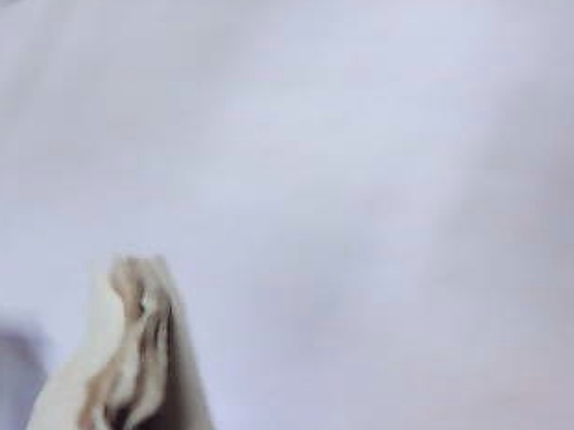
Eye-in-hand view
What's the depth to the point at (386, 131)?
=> roughly 292 mm
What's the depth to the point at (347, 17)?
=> roughly 327 mm
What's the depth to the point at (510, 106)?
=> roughly 264 mm
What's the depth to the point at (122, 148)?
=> roughly 395 mm
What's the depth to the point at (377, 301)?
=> roughly 266 mm
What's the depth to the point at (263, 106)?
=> roughly 340 mm
